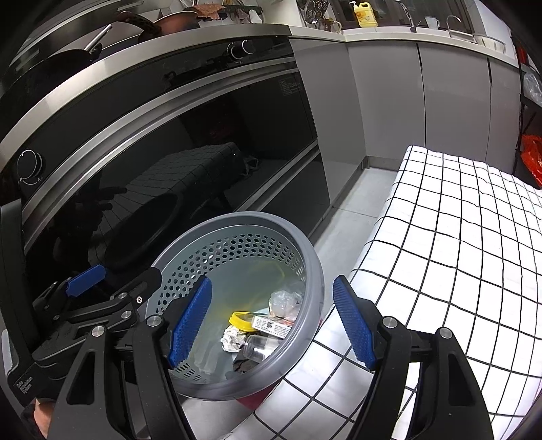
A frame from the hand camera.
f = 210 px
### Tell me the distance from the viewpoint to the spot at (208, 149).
37.0 centimetres

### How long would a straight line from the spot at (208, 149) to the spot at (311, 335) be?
36.0 centimetres

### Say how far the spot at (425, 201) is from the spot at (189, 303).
32.5 centimetres

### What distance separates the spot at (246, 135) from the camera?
42.8 centimetres

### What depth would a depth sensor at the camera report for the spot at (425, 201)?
25.0 centimetres

